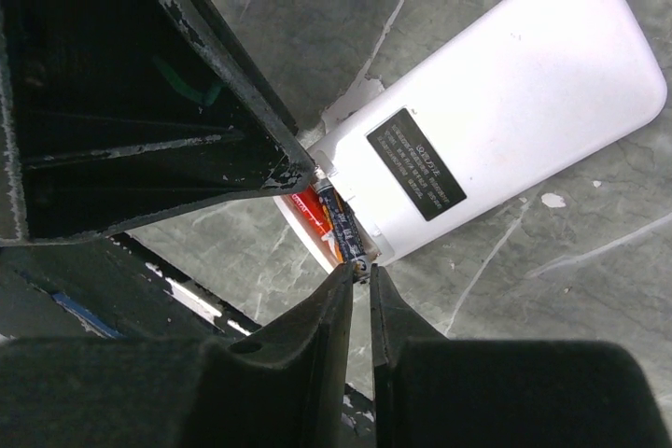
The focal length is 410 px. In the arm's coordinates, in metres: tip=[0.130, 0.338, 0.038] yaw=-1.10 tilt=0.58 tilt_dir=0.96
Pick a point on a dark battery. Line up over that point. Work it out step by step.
Dark battery: at (339, 222)
Where the gripper would land: (381, 244)
Gap right in the picture ~ -0.011 m
Gap up in the picture ~ 0.016 m
Picture right, in the arm's axes = (cos(yaw), sin(yaw)) = (cos(-1.10), sin(-1.10)) = (0.454, -0.891)
Picture up, in the arm's axes = (-sin(yaw), cos(yaw)) = (0.891, 0.454)
Move = gap right * picture right + gap up * picture up = -0.011 * (0.454, -0.891) + 0.016 * (0.891, 0.454) = (0.009, 0.017) m
Target = tip + move = (0.130, 0.338) + (0.009, 0.017) = (0.139, 0.355) m
Distance to move = sqrt(0.009**2 + 0.017**2) = 0.019 m
Lined up before moving (within 0.02 m)? 0.019 < 0.02, so yes
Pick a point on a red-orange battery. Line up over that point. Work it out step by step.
Red-orange battery: at (311, 210)
Where the gripper would land: (381, 244)
Gap right in the picture ~ -0.025 m
Gap up in the picture ~ 0.017 m
Picture right, in the arm's axes = (cos(yaw), sin(yaw)) = (cos(-1.10), sin(-1.10)) = (0.454, -0.891)
Picture up, in the arm's axes = (-sin(yaw), cos(yaw)) = (0.891, 0.454)
Move = gap right * picture right + gap up * picture up = -0.025 * (0.454, -0.891) + 0.017 * (0.891, 0.454) = (0.004, 0.030) m
Target = tip + move = (0.130, 0.338) + (0.004, 0.030) = (0.134, 0.368) m
Distance to move = sqrt(0.004**2 + 0.030**2) = 0.030 m
Lined up before moving (within 0.02 m)? 0.030 >= 0.02, so no
